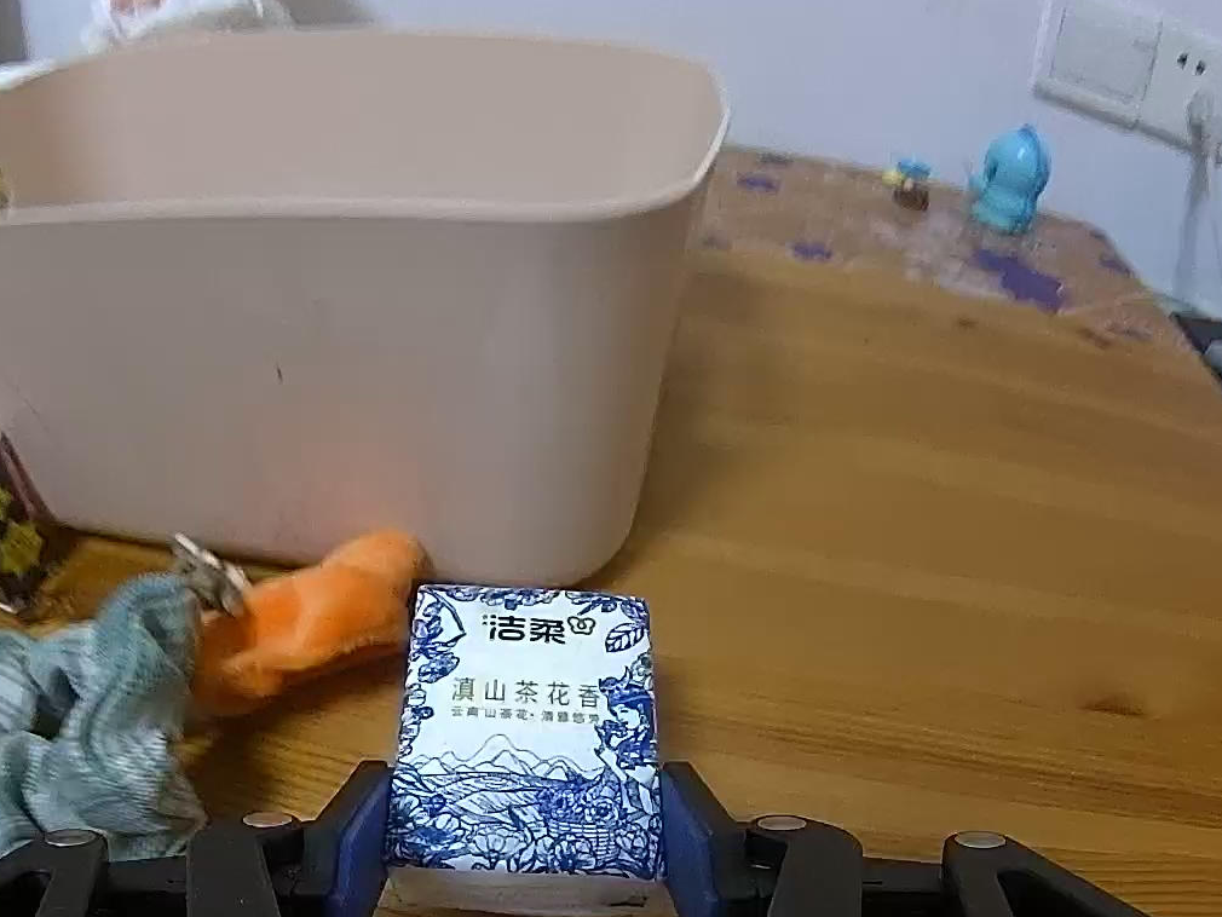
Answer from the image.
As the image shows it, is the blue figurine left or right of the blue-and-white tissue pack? right
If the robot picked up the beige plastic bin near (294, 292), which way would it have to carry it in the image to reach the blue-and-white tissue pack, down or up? down
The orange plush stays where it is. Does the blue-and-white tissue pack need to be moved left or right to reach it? left
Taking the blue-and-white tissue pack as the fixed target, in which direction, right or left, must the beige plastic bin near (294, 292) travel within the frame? right
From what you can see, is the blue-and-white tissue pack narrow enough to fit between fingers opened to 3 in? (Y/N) Y
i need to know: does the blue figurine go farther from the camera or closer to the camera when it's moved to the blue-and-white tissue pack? closer
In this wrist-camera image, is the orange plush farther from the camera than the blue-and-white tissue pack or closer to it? farther
